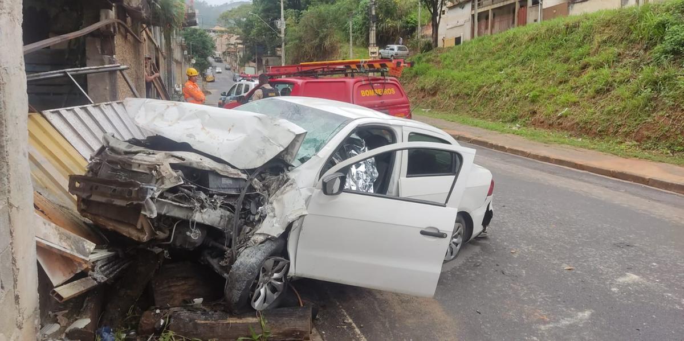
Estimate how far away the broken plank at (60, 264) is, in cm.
336.5
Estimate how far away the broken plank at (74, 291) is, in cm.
338.9
